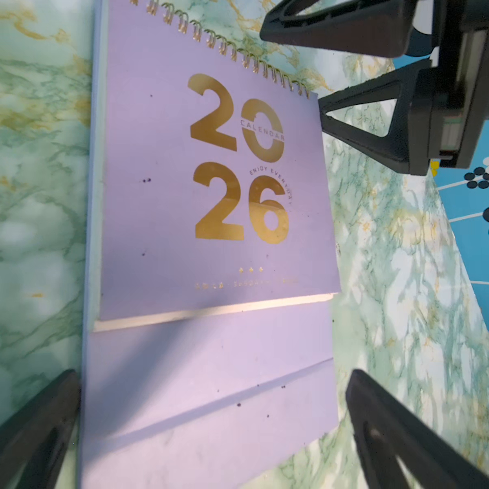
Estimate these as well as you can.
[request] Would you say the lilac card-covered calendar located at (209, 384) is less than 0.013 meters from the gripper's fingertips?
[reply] No.
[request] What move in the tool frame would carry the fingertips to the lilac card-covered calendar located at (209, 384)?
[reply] Right: 0.001 meters, down: 0.021 meters and forward: 0.015 meters.
